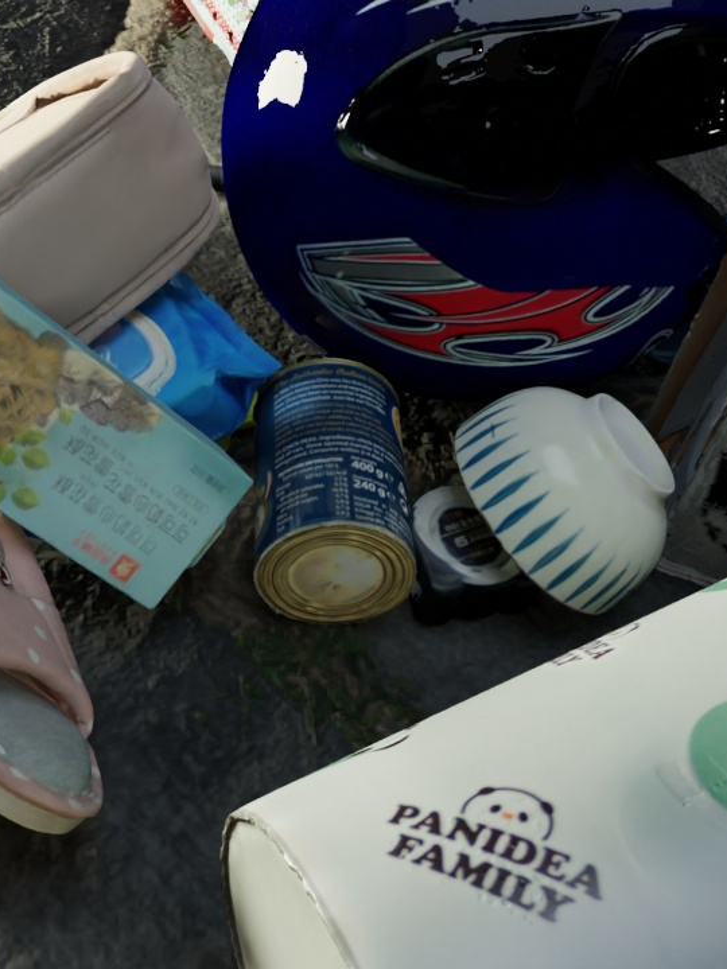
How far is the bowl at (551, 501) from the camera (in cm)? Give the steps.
Edge pixels: (500, 397), (640, 583)
True size ≈ 11.3 cm
Size in the image = √((640 − 500)² + (583 − 397)²) = 233 px
Focal length ≈ 1240 px
Distance from the camera = focal length × true size / size in the image = 1240 × 11.3 / 233 = 60.1 cm
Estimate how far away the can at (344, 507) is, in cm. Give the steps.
Edge pixels: (334, 357), (334, 624)
True size ≈ 12.8 cm
Size in the image = 624 − 357 = 267 px
Distance from the camera = focal length × true size / size in the image = 1240 × 12.8 / 267 = 59.4 cm
